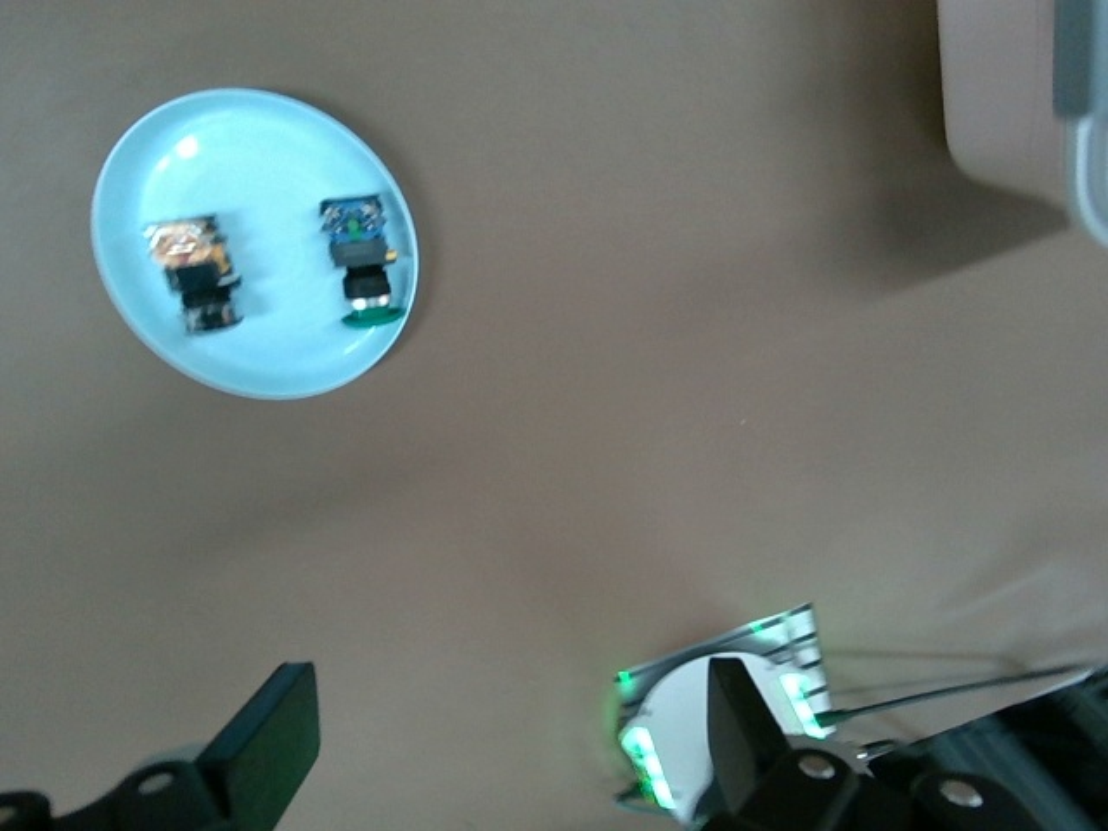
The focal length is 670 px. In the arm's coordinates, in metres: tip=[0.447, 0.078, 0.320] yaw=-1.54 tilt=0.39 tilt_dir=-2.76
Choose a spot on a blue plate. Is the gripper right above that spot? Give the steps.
Blue plate: at (255, 244)
Spot straight below the gripper: (475, 307)
Gap right in the image ≈ -0.135 m
Gap up in the image ≈ 0.050 m
Image right, in the arm's axes = (cos(yaw), sin(yaw)) = (cos(-1.54), sin(-1.54)) = (0.031, -1.000)
Image up, in the arm's axes = (-sin(yaw), cos(yaw)) = (1.000, 0.031)
Move = gap right × image right + gap up × image up = -0.135 × (0.031, -1.000) + 0.050 × (1.000, 0.031) = (0.046, 0.137) m
Target = tip + move = (0.447, 0.078) + (0.046, 0.137) = (0.493, 0.215) m
Distance to move = √(0.046² + 0.137²) = 0.145 m
Lined up (within 0.02 m)? 0.145 ≥ 0.02, so no
